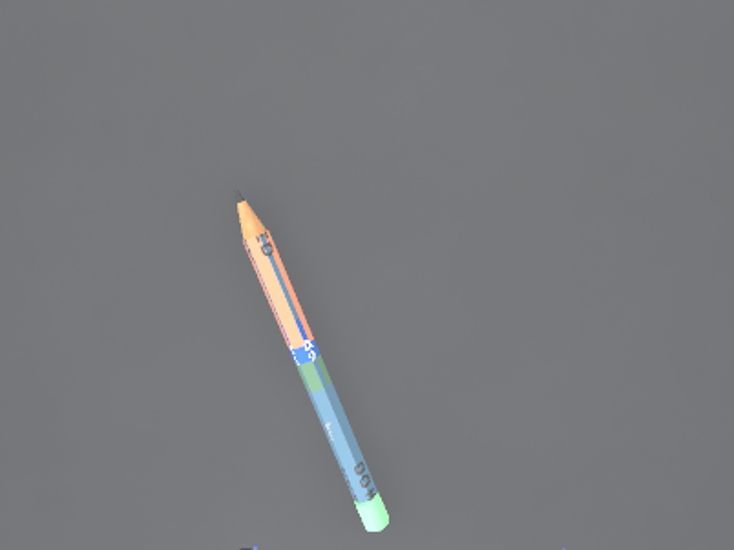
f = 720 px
Input: Tell me how far it is between the pencil @ (311, 366) and point (196, 218). [millimetres]
Output: roughly 66 mm
Input: What distance separates the pencil @ (311, 366) from the camera? [millimetres]
Output: roughly 259 mm
Input: Estimate the distance between the camera and point (720, 119). [millimetres]
Output: roughly 238 mm
Input: What depth would a depth sensor at the camera report for point (523, 404)? [millimetres]
Output: roughly 268 mm
Input: Check whether the distance from the camera to point (608, 320) exceeds 500 mm. Reply YES or NO.
Output: NO
Input: Find the depth of point (196, 218). [millimetres]
Output: roughly 257 mm
